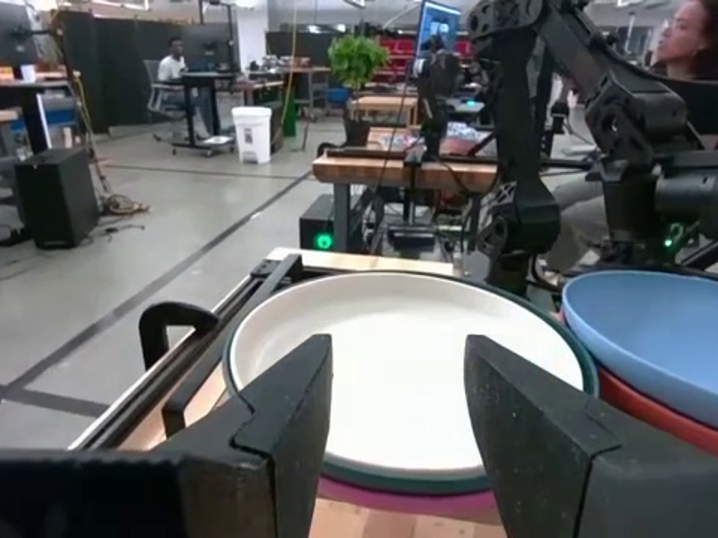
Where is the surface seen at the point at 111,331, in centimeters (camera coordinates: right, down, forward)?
(-109.8, 27.5, 214.0)

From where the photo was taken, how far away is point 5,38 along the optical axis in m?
3.232

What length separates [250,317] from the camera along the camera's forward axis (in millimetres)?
285

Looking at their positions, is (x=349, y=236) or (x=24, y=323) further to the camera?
(x=24, y=323)

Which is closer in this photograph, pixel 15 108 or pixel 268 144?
pixel 15 108

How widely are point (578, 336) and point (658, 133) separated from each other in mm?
283

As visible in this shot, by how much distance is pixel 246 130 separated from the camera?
16.268ft

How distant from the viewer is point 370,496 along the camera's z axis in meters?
0.188

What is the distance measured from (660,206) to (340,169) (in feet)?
4.276

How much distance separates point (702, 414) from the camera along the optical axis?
213 mm

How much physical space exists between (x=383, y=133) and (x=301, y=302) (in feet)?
5.754

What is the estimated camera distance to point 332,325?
1.046 ft

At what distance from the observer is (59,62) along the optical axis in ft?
12.466

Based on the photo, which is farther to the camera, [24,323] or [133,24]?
[133,24]

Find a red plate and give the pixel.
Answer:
[657,423]

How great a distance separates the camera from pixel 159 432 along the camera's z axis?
45.5cm

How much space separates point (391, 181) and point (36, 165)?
2399 millimetres

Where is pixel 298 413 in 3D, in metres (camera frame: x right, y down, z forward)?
(-0.009, 0.021, 0.070)
